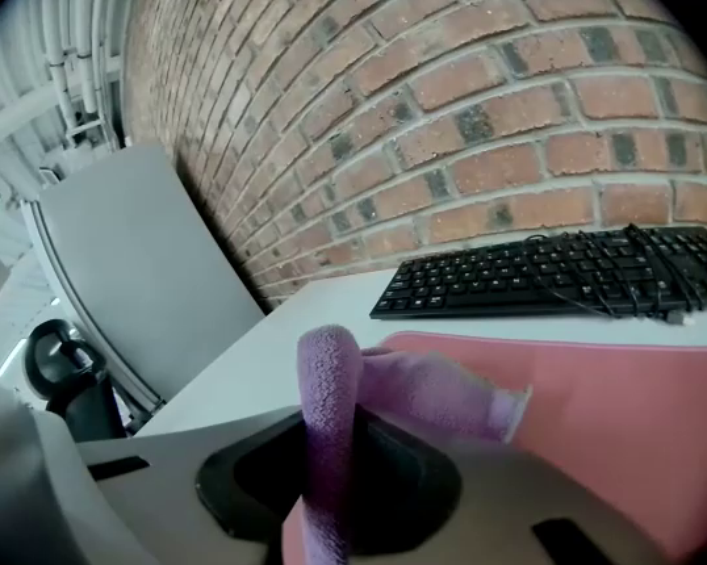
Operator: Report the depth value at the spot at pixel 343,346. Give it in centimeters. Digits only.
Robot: 9.4
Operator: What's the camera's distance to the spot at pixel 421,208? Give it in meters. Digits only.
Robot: 0.288
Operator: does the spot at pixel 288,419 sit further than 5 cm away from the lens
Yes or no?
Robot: yes
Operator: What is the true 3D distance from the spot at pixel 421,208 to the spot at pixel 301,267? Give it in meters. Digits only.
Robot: 0.356
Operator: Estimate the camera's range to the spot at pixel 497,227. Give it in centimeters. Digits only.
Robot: 24.1
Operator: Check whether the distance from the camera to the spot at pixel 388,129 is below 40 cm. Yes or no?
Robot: yes
